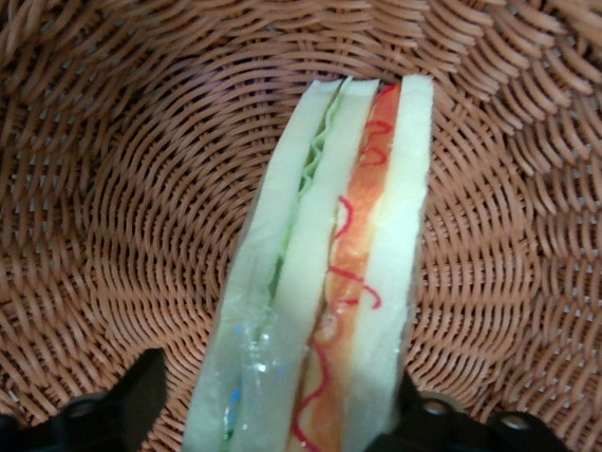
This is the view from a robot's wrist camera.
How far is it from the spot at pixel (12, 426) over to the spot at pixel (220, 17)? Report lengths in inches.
5.9 inches.

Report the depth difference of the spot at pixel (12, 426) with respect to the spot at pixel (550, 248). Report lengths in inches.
-2.8 inches.

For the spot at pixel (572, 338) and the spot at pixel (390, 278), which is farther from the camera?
The spot at pixel (572, 338).

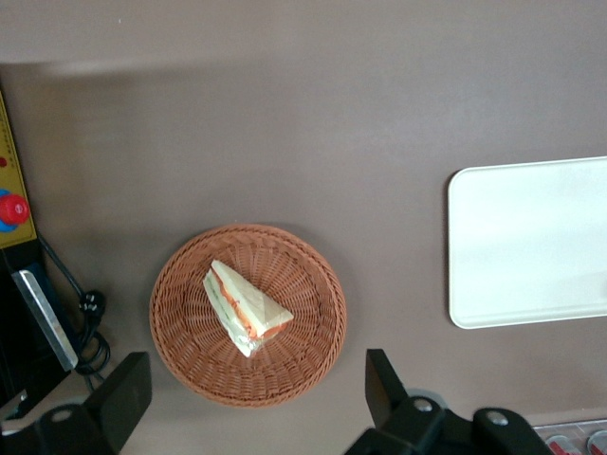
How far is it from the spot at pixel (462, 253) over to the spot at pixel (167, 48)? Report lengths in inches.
21.5 inches.

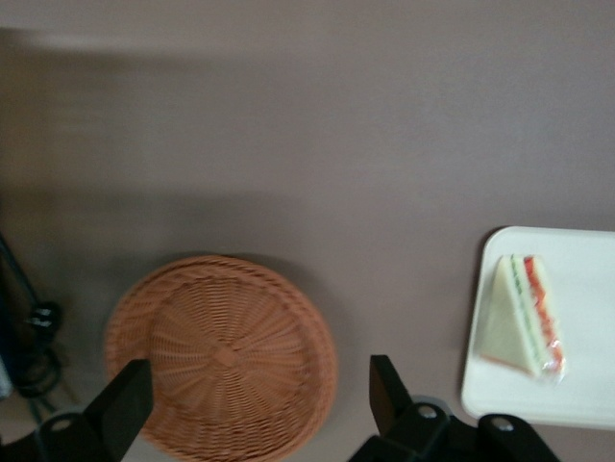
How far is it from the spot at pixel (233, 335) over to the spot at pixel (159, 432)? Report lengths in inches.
6.5 inches.

